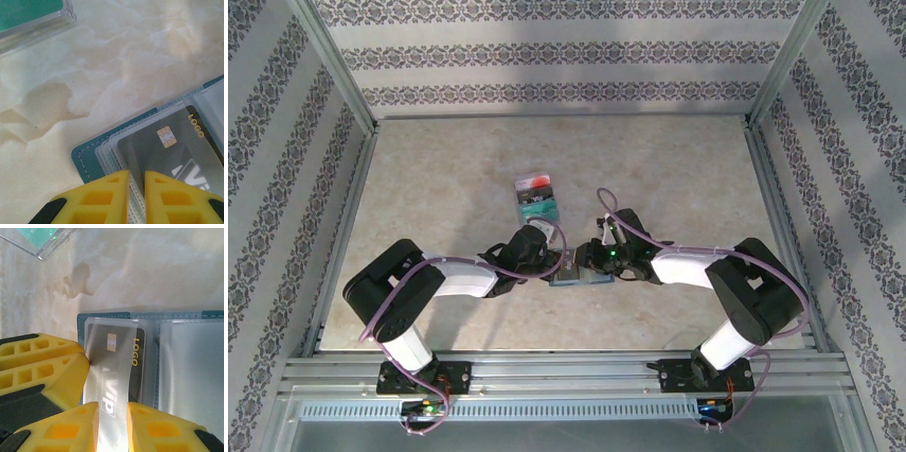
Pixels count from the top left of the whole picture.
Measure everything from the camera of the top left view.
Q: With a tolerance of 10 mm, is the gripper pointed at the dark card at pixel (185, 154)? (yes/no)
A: No
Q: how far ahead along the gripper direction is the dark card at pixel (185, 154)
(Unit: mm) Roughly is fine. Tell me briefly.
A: 15 mm more.
